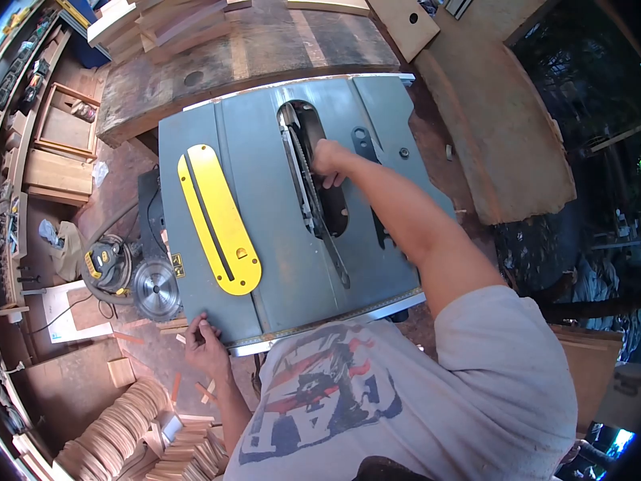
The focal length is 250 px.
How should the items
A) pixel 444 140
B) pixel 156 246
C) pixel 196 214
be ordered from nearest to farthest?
pixel 196 214 → pixel 156 246 → pixel 444 140

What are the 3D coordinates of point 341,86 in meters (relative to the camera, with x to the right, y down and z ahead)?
(0.058, -0.399, 0.550)

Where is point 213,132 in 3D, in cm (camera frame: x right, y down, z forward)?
(-24.7, -25.0, 49.4)

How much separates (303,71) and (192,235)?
0.520 meters

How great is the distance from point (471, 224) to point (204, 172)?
171.8cm

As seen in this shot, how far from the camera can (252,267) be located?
45.8cm

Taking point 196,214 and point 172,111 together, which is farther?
point 172,111

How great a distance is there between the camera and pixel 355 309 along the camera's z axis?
0.516m

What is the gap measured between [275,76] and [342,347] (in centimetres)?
66.1

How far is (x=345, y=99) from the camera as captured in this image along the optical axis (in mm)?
543

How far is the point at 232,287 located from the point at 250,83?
0.528 meters

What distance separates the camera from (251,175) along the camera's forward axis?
0.497m

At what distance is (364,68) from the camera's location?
1.973ft

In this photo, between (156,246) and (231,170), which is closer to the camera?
(231,170)

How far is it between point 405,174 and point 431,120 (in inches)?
55.35

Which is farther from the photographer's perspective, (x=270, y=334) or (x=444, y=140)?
(x=444, y=140)

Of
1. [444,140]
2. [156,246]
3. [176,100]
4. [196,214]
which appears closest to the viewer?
[196,214]

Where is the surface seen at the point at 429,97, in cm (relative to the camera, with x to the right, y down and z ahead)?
(87.1, -112.3, 157.2)

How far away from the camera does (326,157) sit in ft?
1.426

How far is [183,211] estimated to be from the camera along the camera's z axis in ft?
1.488

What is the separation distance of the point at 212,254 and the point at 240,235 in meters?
0.066

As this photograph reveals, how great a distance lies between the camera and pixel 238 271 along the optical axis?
1.492 feet

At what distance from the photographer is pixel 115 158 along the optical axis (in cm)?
118.9
